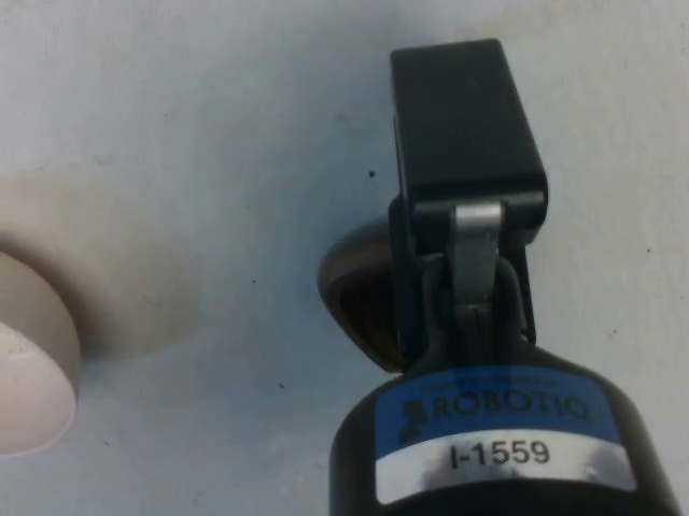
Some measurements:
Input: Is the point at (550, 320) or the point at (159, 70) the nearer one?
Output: point at (159, 70)
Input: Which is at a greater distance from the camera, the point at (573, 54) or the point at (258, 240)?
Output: point at (258, 240)
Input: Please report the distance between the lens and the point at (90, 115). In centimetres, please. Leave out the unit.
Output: 24.9
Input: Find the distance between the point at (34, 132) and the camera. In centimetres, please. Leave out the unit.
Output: 25.4
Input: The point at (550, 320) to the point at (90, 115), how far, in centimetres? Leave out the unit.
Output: 22.7
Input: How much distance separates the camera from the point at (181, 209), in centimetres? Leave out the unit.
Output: 27.9
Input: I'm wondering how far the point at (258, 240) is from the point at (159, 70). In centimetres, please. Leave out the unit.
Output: 8.5
